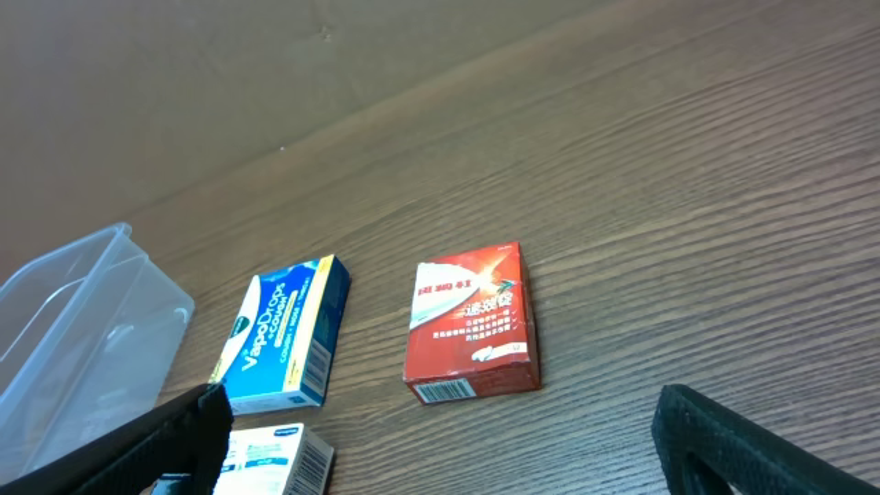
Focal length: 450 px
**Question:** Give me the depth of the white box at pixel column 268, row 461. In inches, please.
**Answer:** ~9.2 inches

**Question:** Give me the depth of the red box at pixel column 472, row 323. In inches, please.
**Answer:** ~10.1 inches

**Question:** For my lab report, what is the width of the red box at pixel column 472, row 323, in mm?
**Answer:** ~73 millimeters

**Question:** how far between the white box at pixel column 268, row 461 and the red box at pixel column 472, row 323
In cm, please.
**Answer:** ~13.0 centimeters

